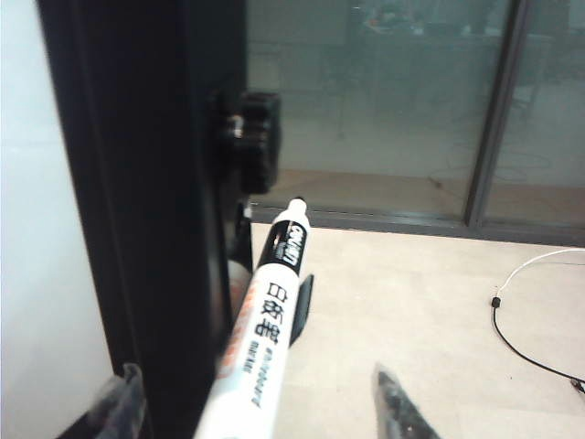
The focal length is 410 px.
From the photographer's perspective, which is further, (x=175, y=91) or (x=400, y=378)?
(x=400, y=378)

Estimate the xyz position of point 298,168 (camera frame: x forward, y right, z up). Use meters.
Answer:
(1.925, 0.003, 0.230)

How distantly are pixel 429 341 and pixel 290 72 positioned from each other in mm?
1164

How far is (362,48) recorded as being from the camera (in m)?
1.659

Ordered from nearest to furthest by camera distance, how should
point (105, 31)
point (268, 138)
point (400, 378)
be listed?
point (105, 31), point (268, 138), point (400, 378)

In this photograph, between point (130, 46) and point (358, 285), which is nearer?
point (130, 46)

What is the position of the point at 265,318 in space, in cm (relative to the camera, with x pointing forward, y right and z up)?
(10.6, -0.8, -2.6)

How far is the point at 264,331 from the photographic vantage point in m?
0.103

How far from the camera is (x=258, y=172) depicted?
8.9cm

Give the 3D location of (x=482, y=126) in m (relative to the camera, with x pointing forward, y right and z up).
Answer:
(1.763, 0.779, 0.386)

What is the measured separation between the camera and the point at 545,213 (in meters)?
1.906

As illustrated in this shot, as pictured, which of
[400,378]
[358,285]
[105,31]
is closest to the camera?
[105,31]

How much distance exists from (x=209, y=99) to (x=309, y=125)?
1.790 meters

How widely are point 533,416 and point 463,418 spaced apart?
0.624 feet

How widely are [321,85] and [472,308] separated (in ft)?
3.461

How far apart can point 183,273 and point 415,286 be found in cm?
162.6

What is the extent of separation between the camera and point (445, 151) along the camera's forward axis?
182.9 centimetres

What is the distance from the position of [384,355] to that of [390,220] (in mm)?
808

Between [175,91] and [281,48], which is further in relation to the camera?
[281,48]

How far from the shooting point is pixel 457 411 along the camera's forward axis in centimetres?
111.5

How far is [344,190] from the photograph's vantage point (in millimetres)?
1951

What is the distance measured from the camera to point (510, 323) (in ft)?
4.751

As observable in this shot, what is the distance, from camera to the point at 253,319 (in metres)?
0.105
